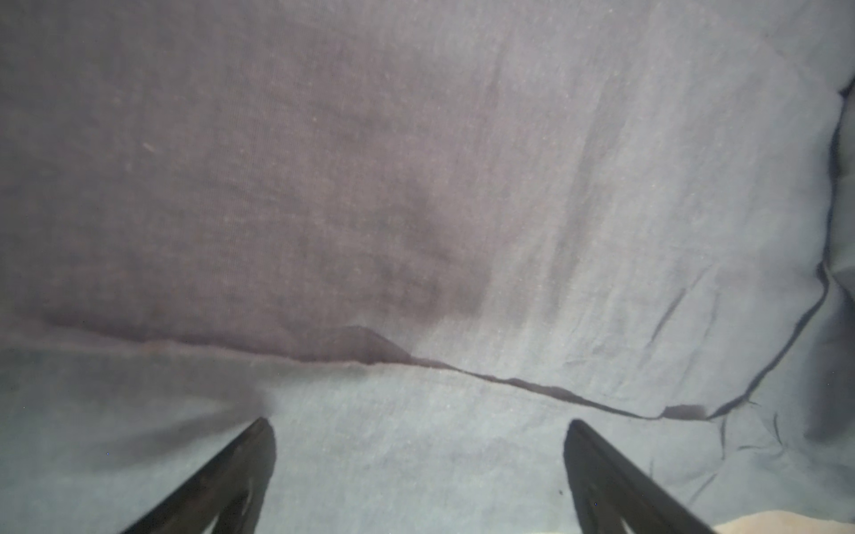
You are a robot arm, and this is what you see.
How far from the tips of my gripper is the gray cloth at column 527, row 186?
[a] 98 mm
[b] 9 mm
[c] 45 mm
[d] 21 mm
[a] 98 mm
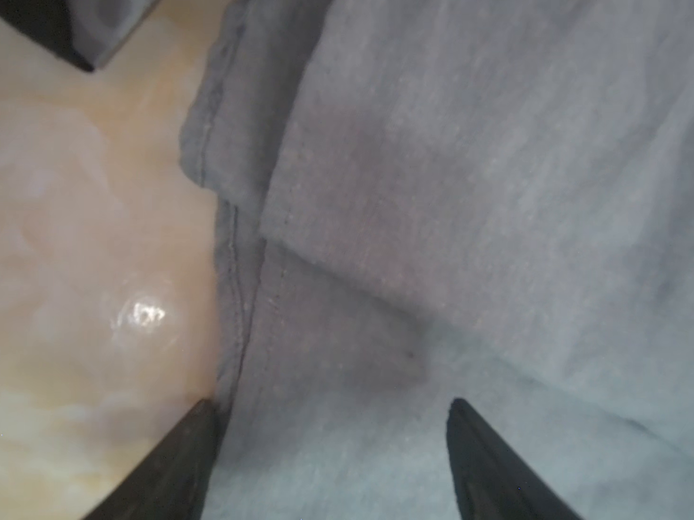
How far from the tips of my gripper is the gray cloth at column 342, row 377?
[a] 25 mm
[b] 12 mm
[b] 12 mm
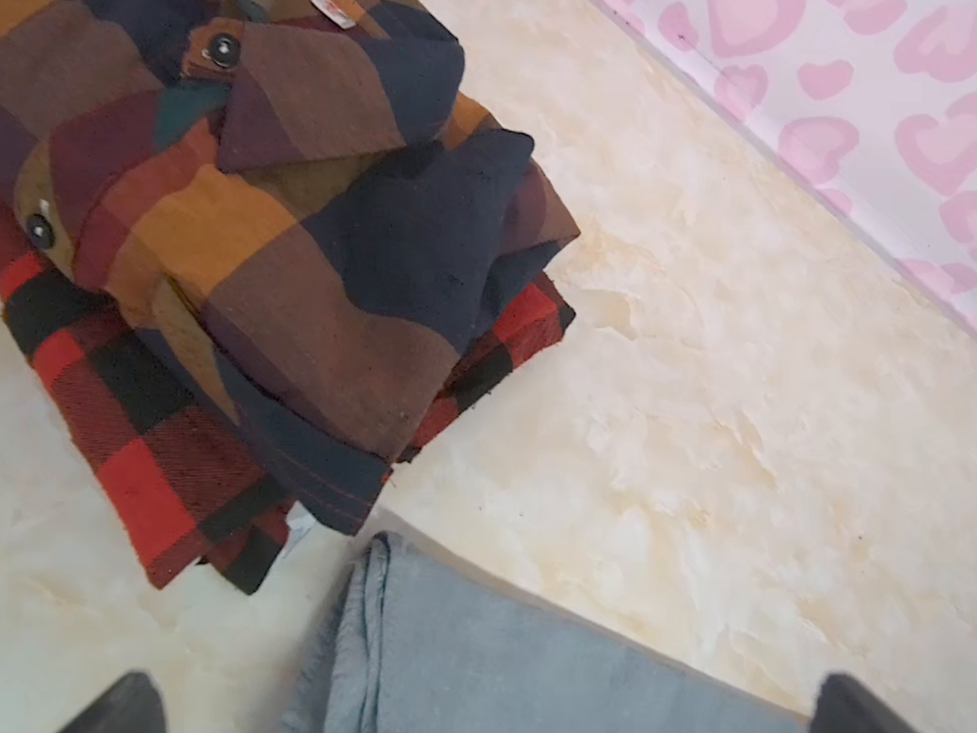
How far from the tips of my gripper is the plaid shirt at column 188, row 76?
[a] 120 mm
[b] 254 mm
[b] 254 mm
